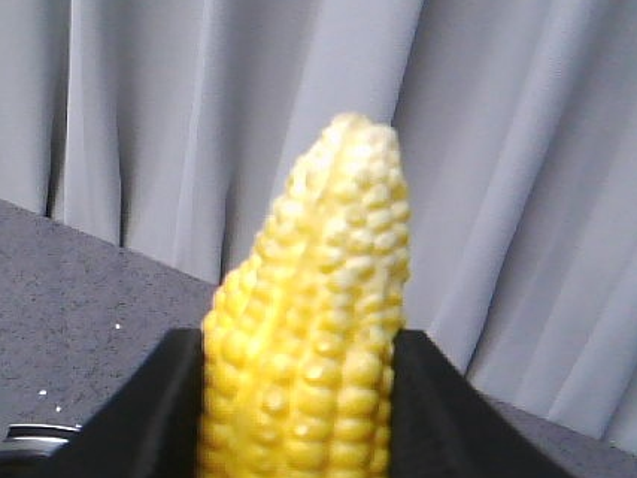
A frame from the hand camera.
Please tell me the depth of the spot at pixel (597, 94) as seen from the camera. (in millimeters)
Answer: About 545 mm from the camera.
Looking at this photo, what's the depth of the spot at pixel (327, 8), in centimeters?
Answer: That's 56.1 cm.
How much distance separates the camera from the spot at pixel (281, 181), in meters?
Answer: 0.670 m or so.
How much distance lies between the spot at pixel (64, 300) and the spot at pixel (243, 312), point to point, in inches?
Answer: Straight line: 23.5 in.
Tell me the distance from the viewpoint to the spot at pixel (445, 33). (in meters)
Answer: Close to 0.557 m.
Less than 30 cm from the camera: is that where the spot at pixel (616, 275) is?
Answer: Nope
